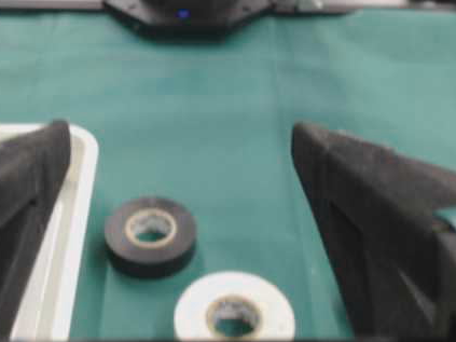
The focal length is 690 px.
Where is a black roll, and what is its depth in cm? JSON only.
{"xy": [159, 255], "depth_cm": 47.9}
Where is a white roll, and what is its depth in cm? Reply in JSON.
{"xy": [225, 298], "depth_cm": 44.9}
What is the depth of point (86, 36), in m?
0.762
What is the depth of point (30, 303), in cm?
46.4
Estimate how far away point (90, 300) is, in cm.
46.8
